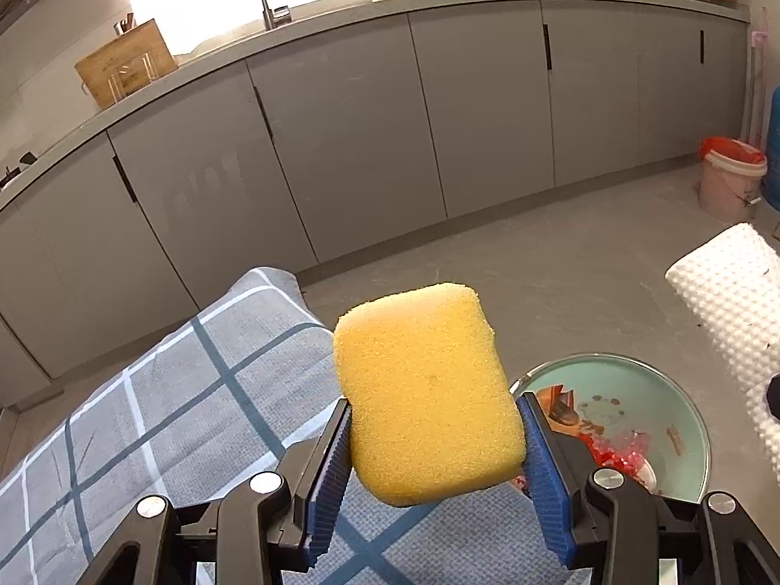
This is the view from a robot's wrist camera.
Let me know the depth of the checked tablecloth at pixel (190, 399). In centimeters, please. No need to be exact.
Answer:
Roughly 31 cm.
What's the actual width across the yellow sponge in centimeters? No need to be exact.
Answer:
Approximately 4 cm.
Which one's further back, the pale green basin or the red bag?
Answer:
The red bag is further away.
